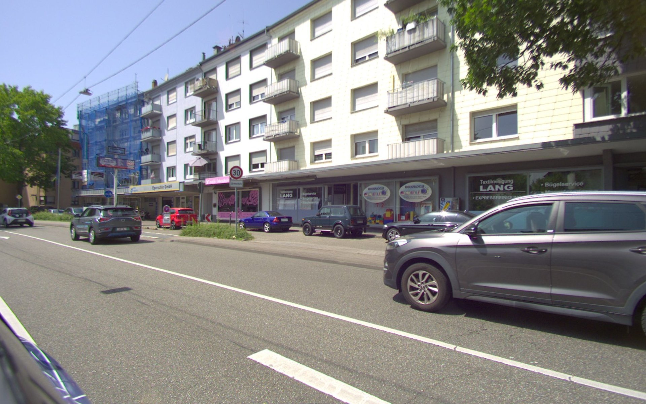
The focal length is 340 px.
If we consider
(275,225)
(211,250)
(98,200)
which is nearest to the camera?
(211,250)

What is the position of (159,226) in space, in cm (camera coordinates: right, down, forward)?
(-1127, 176, 2396)

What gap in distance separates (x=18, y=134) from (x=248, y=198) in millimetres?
38499

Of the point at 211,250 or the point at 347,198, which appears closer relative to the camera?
the point at 211,250

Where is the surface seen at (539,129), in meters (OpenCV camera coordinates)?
(9.18, -2.86, 13.94)

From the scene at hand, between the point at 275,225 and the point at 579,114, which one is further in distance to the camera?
the point at 275,225

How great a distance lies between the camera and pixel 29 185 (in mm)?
51172

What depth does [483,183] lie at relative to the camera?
16972 mm

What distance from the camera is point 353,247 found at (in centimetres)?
1298

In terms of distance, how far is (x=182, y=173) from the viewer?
3568 cm

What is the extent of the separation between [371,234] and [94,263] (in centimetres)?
1281

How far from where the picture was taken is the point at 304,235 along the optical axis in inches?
716

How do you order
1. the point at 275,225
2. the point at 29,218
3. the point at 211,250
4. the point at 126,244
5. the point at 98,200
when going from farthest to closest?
1. the point at 98,200
2. the point at 29,218
3. the point at 275,225
4. the point at 126,244
5. the point at 211,250

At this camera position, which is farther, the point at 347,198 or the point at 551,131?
the point at 347,198

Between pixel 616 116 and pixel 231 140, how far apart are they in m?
26.8

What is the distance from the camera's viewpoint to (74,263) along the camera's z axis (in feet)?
30.3

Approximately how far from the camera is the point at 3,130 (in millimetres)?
45731

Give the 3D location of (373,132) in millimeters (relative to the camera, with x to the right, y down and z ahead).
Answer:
(3294, -3951, 20054)

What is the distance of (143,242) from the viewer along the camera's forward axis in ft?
48.1

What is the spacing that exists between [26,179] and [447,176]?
63470mm

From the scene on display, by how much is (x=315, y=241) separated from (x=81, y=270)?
9553 millimetres

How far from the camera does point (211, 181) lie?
28207mm

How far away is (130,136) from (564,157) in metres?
44.3
